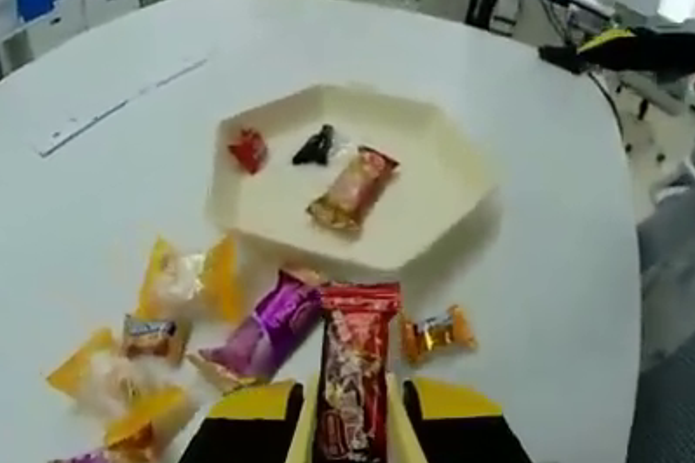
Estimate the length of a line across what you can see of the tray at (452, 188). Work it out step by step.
True size ~ 20.3 cm
Edge pixels: (217, 148), (480, 203)
Size in pixels = sqrt((480 - 217)**2 + (203 - 148)**2) = 269 px
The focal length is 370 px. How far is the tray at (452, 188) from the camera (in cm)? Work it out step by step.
Depth = focal length * true size / size in pixels = 370 * 20.3 / 269 = 27.9 cm
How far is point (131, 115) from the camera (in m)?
0.36
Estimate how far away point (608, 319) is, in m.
0.20
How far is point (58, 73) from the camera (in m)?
0.50
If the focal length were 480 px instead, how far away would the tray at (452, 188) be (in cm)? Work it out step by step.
Depth = focal length * true size / size in pixels = 480 * 20.3 / 269 = 36.2 cm
